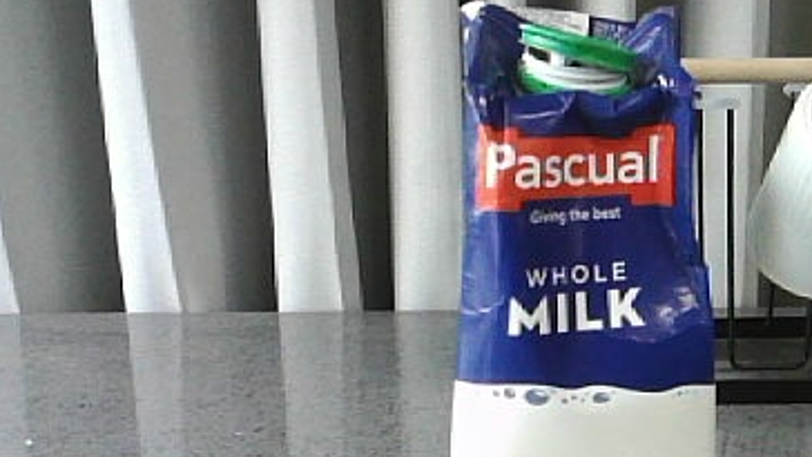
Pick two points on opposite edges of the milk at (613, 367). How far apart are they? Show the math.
Real size: about 6.5 cm
Edges: (458, 364), (712, 370)
Apparent size = sqrt((712 - 458)^2 + (370 - 364)^2) = 254 px
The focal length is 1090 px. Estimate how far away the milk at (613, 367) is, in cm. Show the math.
Depth = focal length * real size / apparent size = 1090 * 6.5 / 254 = 27.9 cm
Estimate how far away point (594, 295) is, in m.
0.272
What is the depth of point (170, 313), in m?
0.759
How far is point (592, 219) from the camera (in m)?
0.271
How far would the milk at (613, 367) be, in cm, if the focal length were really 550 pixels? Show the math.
Depth = focal length * real size / apparent size = 550 * 6.5 / 254 = 14.1 cm
